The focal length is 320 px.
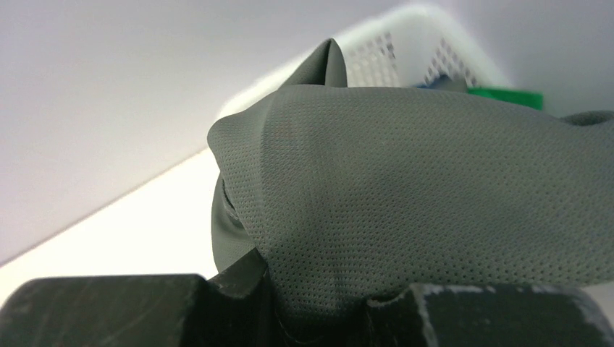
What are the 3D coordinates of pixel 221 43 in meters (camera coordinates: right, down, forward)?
(-0.085, -0.129, 0.298)

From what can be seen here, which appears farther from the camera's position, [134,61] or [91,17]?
[134,61]

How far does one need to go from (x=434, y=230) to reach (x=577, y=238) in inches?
1.21

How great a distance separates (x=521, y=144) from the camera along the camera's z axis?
84 millimetres

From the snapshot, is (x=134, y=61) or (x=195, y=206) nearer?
(x=134, y=61)

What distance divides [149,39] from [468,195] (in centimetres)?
28.7

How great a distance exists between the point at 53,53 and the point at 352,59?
0.28 m

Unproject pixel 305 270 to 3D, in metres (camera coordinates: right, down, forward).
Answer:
(-0.001, 0.023, 0.077)

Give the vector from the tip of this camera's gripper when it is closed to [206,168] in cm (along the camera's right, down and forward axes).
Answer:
(-15.2, -4.0, 31.8)

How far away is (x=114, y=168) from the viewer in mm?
390

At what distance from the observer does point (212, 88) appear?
34.4 centimetres

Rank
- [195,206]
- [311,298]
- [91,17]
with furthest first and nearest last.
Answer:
1. [195,206]
2. [91,17]
3. [311,298]

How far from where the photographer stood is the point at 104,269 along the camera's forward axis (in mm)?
459

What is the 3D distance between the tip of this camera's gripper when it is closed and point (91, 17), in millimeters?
236

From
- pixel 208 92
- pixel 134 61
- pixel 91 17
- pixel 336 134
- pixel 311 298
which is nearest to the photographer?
pixel 311 298

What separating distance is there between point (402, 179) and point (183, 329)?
2.66 inches

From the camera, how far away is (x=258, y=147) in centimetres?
9.8

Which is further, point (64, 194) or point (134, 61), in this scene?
point (64, 194)

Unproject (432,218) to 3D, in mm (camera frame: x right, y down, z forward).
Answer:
(31, 10, 77)

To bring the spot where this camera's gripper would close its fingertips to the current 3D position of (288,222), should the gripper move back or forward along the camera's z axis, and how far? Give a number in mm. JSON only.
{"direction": "back", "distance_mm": 65}

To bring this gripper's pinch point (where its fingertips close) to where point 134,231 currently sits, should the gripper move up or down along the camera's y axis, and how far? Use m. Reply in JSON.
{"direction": "down", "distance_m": 0.055}

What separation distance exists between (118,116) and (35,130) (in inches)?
2.82

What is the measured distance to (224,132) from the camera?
4.38 inches

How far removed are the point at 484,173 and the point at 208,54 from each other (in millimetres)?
291

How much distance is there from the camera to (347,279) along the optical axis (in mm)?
73

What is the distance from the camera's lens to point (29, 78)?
25.4cm

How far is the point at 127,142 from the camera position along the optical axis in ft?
1.18
